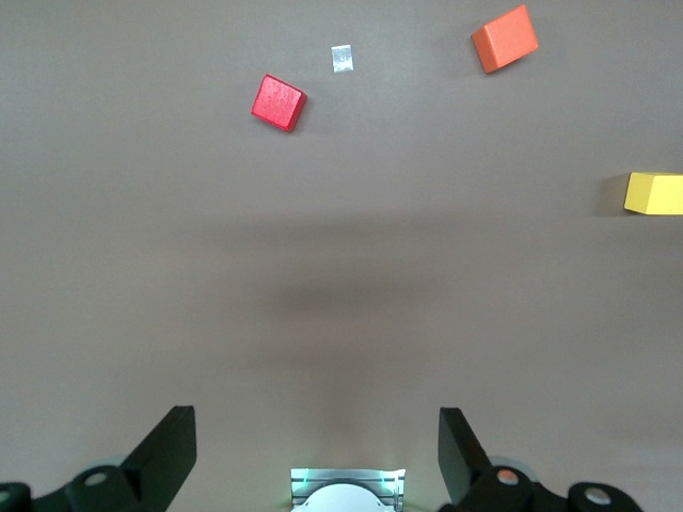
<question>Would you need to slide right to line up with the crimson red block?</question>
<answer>Nope</answer>
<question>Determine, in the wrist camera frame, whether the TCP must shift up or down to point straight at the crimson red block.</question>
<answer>Up</answer>
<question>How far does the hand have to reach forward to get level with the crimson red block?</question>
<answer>33.9 centimeters</answer>
